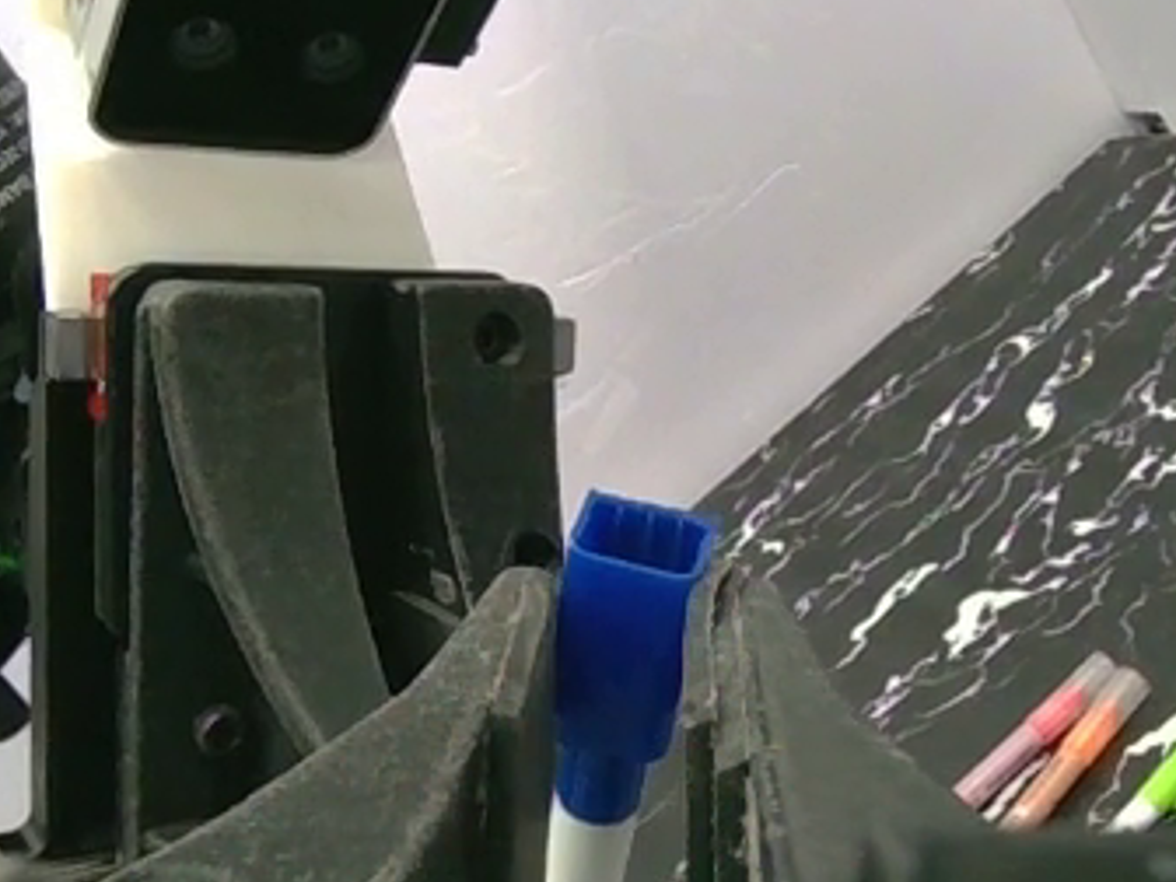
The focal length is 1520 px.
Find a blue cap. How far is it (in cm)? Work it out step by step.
Position in the image: (631, 544)
Edge pixels: (585, 821), (649, 506)
Apparent size = √((649 − 585)² + (821 − 506)²) = 321 px
Real size ≈ 3.1 cm
Distance = focal length × real size / apparent size = 1520 × 3.1 / 321 = 14.7 cm
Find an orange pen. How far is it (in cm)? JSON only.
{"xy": [1118, 701], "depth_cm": 54.8}
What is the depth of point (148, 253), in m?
0.21
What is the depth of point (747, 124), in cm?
88.3
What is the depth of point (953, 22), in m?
0.93
